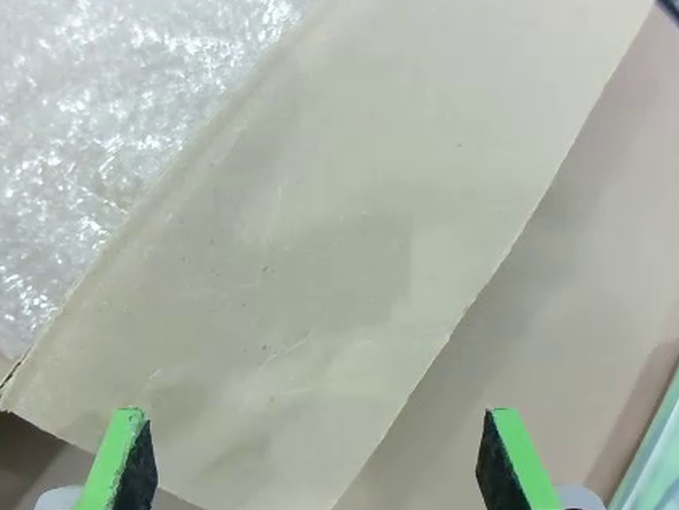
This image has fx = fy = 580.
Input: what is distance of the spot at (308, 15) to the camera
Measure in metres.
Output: ~0.159 m
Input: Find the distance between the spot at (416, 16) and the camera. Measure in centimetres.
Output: ~17.8 cm
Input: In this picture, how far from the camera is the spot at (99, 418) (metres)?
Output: ~0.146 m
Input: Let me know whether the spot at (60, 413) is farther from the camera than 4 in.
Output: yes
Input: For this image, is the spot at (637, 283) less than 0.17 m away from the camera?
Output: no
